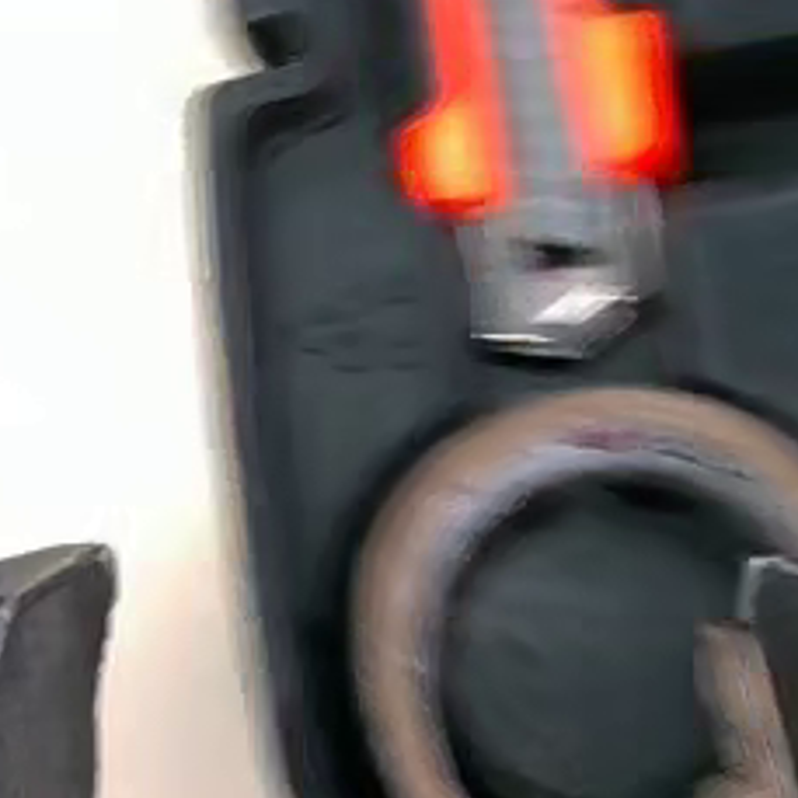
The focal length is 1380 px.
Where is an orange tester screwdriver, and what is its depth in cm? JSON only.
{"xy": [548, 134], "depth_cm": 15.7}
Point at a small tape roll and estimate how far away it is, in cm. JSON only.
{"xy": [642, 437], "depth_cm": 13.8}
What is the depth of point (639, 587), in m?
0.140
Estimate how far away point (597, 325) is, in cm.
15.0
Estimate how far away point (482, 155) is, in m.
0.159
